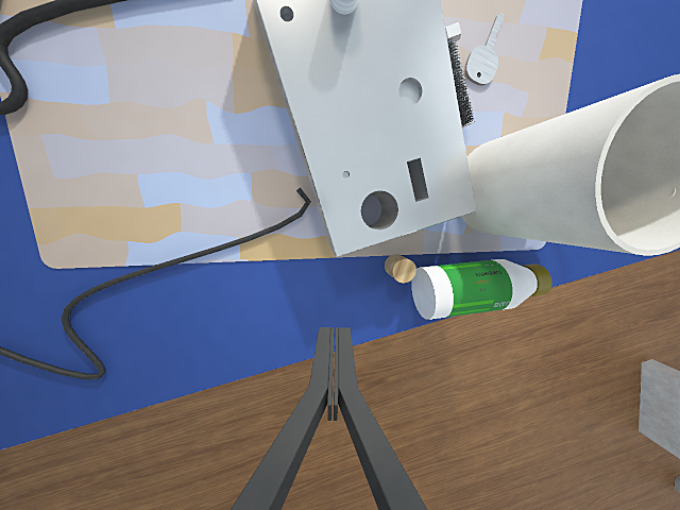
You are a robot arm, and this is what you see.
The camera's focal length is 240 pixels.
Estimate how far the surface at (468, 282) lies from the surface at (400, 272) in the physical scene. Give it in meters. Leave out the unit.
0.05
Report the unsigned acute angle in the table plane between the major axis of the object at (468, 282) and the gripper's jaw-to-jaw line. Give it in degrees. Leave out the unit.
5
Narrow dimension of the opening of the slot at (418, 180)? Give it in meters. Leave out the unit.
0.01
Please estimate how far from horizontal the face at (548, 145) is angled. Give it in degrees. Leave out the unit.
90
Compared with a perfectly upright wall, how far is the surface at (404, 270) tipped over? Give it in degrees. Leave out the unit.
90
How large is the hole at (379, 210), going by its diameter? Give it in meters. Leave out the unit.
0.03
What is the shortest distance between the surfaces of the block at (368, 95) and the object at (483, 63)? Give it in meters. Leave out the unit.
0.04
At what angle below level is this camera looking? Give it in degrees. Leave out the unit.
77
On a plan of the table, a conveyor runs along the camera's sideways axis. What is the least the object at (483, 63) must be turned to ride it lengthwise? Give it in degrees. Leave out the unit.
71
